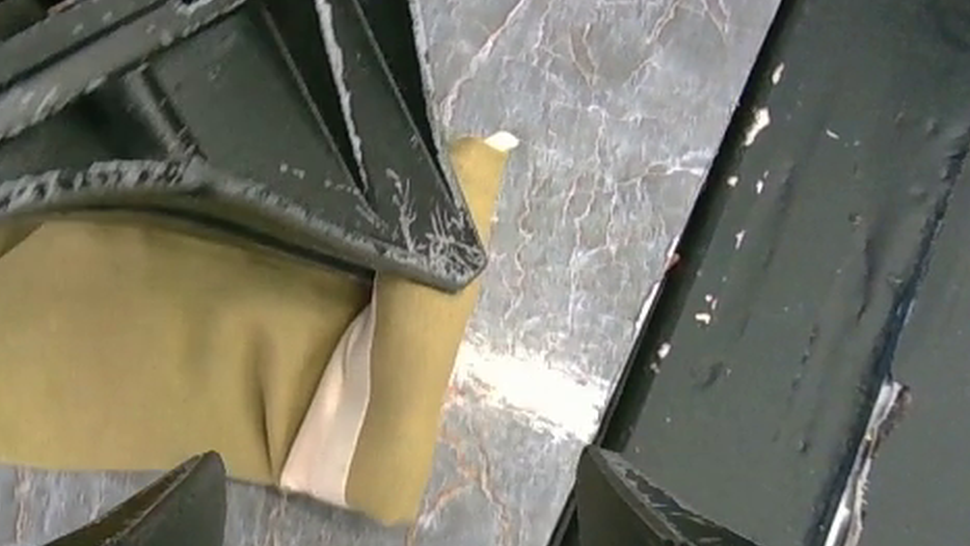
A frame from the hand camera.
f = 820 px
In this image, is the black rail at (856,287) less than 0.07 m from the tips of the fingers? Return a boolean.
False
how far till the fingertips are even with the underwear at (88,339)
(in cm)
Looks like 5.0 cm.
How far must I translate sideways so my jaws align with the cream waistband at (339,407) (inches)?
Something like 0.6 in left.
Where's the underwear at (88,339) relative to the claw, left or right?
My answer: left.
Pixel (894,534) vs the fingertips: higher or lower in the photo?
Pixel (894,534) is lower in the photo.
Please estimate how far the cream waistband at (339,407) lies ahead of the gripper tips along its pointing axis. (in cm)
3.5 cm ahead.
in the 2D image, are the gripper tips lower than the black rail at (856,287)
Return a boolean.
True.
